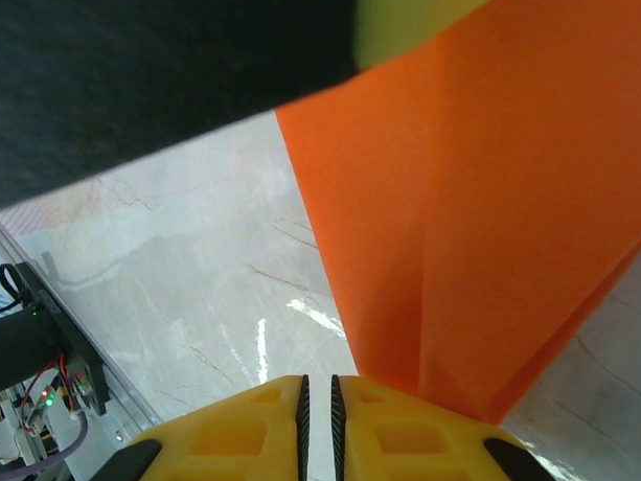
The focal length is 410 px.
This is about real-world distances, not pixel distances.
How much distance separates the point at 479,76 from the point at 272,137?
0.185 ft

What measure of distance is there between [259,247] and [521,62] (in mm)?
86

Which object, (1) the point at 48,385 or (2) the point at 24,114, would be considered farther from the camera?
(1) the point at 48,385

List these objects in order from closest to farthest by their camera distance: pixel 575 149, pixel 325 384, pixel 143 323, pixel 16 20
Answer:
pixel 16 20 < pixel 575 149 < pixel 325 384 < pixel 143 323

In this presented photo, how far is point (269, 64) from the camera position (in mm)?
28

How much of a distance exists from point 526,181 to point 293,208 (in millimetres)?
60

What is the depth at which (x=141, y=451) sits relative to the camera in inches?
2.36

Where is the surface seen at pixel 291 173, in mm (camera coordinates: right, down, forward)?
(-8, -17, 107)

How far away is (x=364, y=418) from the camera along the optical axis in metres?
0.069

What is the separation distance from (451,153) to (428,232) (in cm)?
1.6

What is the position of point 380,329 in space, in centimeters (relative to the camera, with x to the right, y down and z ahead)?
(1.4, 2.1, 9.7)

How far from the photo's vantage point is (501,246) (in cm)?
7.2

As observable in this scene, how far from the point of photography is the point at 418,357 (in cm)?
9.1

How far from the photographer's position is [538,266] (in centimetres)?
6.9

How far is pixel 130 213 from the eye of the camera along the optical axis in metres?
0.189

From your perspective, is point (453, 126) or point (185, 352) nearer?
point (453, 126)

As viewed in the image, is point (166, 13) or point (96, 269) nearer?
point (166, 13)

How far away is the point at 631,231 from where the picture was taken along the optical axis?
60 mm

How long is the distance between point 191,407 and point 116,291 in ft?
0.275

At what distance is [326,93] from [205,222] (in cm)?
7.5

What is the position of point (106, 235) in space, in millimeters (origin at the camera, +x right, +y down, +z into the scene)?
(-118, -3, 223)

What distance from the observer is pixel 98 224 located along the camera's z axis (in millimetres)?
227

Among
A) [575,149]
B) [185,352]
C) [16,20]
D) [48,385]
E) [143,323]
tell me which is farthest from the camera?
[48,385]
